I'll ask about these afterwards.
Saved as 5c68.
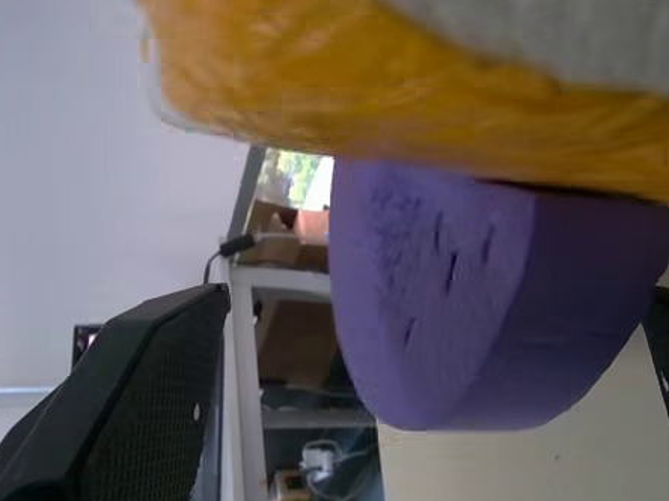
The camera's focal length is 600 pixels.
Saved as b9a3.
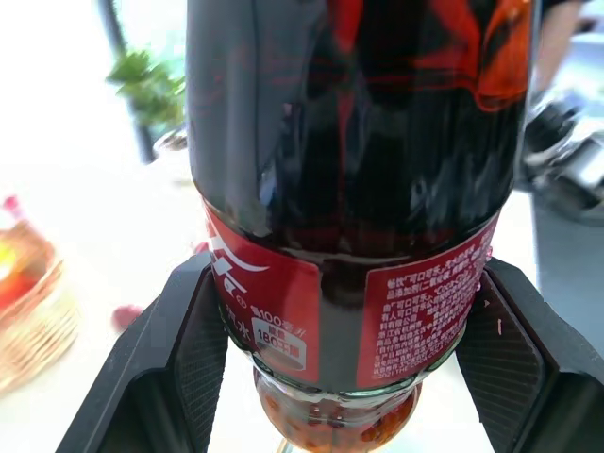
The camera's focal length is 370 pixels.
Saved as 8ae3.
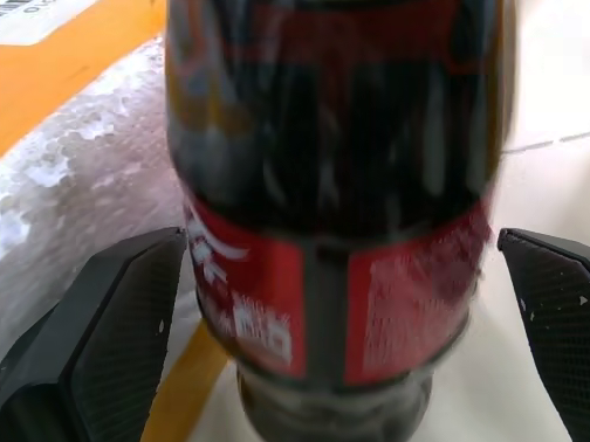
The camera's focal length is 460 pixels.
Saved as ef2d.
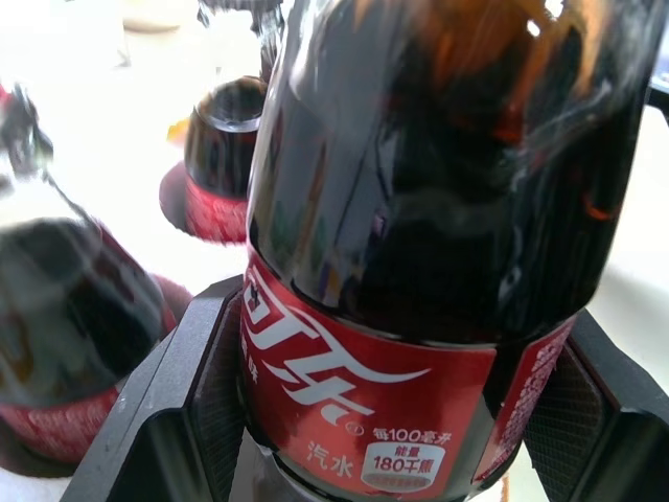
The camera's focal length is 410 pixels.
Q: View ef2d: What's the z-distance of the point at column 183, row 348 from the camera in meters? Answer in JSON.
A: {"answer_m": 0.067}
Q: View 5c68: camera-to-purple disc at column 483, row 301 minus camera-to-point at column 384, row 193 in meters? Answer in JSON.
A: {"answer_m": -0.044}
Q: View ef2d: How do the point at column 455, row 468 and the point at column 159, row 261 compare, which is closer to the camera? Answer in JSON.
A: {"answer": "point at column 455, row 468"}
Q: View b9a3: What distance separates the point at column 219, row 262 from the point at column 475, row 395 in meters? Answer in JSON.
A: {"answer_m": 0.059}
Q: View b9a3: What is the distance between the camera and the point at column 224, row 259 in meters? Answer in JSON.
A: {"answer_m": 0.063}
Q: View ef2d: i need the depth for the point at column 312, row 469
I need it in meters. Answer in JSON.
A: {"answer_m": 0.065}
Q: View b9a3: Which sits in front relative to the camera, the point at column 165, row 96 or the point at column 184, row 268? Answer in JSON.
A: {"answer": "point at column 184, row 268"}
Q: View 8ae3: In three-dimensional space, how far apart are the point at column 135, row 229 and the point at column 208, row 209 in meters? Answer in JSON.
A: {"answer_m": 0.031}
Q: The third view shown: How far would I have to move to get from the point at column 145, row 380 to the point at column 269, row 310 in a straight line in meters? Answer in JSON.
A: {"answer_m": 0.024}
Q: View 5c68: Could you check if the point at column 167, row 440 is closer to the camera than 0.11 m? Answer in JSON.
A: {"answer": true}
